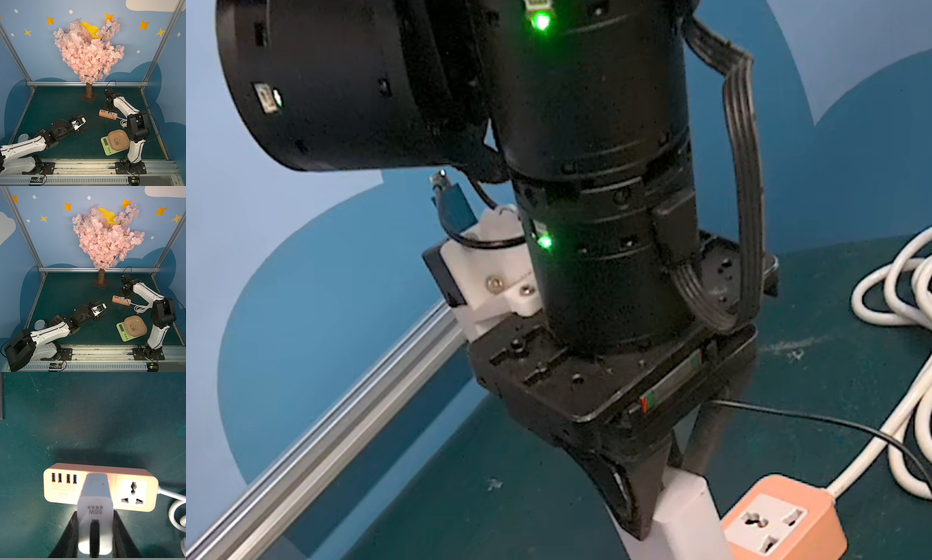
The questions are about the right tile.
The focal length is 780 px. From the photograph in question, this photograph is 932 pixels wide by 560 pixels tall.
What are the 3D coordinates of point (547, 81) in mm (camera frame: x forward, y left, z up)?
(206, 2, 41)

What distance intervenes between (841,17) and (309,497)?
0.490 metres

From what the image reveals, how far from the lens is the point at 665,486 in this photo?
1.021ft

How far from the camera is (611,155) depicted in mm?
213

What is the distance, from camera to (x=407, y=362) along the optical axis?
628mm

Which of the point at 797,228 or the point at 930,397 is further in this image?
the point at 797,228

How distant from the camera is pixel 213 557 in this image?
0.514m

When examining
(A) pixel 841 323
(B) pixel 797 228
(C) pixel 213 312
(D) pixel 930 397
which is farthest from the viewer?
(B) pixel 797 228

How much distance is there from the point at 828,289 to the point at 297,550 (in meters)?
0.430

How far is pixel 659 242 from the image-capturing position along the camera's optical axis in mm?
226

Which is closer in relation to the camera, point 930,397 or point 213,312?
point 930,397

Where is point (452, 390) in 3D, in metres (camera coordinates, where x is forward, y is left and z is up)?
(0.677, 0.090, -0.093)

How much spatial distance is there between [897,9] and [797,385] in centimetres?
25.3

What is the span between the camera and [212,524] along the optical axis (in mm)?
543

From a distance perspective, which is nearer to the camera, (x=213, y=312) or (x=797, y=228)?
(x=213, y=312)

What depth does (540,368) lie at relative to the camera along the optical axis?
0.248m

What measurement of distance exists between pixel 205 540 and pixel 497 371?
369 millimetres

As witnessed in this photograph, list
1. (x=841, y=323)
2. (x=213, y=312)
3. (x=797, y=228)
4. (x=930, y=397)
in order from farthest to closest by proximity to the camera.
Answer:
(x=797, y=228) → (x=213, y=312) → (x=841, y=323) → (x=930, y=397)

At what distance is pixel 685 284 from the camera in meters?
0.233

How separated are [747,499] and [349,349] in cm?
37.0

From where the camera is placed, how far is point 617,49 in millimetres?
201

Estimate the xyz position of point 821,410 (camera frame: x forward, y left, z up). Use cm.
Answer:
(45.4, -15.8, -7.4)

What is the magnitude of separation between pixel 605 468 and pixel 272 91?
5.82 inches
